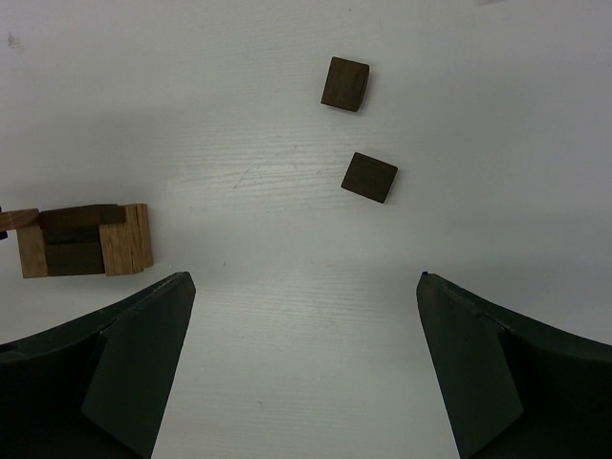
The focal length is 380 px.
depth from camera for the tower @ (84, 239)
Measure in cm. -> About 33.0 cm
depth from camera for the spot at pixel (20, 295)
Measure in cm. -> About 38.6 cm
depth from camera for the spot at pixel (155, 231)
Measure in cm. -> About 34.8 cm
